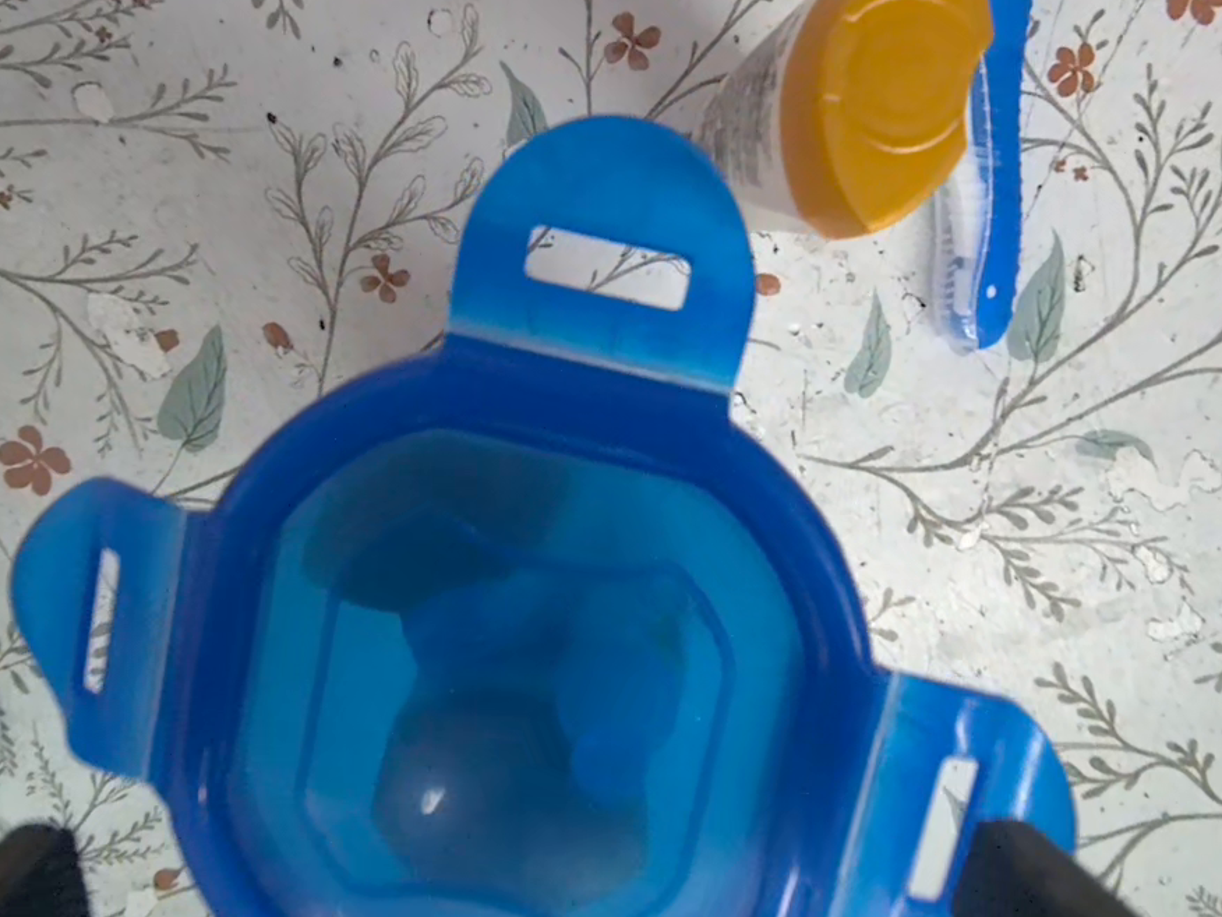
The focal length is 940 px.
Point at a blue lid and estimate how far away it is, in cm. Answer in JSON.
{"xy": [410, 692], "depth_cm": 10.6}
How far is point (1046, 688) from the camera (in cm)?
25.4
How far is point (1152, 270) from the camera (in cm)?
24.2
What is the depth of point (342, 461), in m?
0.104
